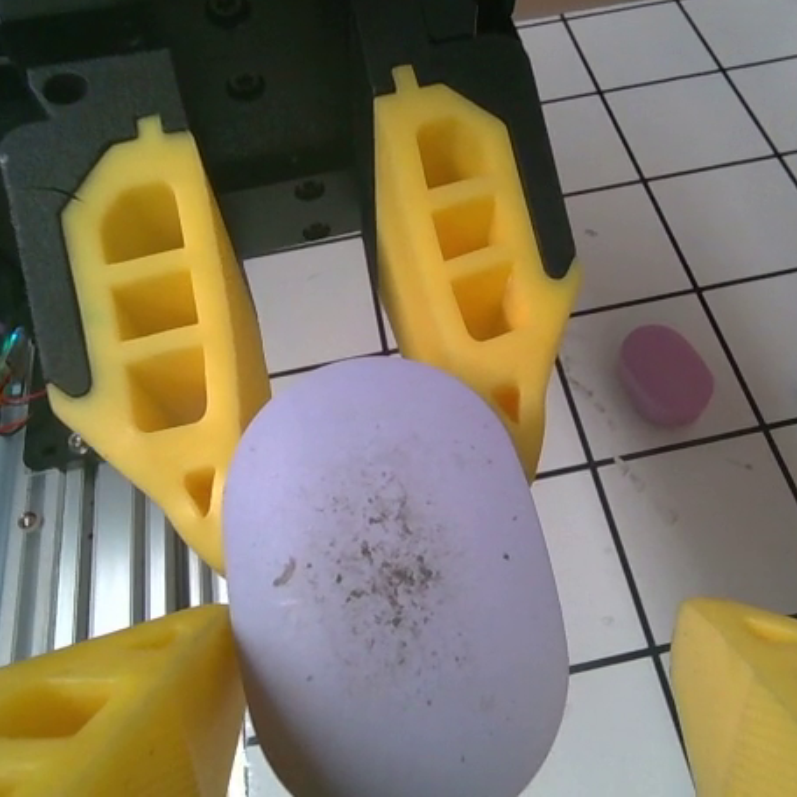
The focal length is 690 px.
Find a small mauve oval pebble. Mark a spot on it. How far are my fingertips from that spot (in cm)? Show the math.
Where the fingertips would meet: pixel (459, 639), depth ≈ 9.3 cm
Small mauve oval pebble: pixel (664, 373), depth ≈ 38.0 cm
Forward = object depth - fingertip depth = 38.0 - 9.3 = 28.7 cm
Right of the fingertips ≈ 11.9 cm
Down from the fingertips ≈ -4.0 cm
Straight-line distance = √(forward² + right² + down²) = √(28.7² + 11.9² + (-4.0)²) = 31.3 cm
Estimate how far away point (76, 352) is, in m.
0.093
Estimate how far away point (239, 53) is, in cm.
11.3
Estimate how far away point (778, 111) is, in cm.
51.5
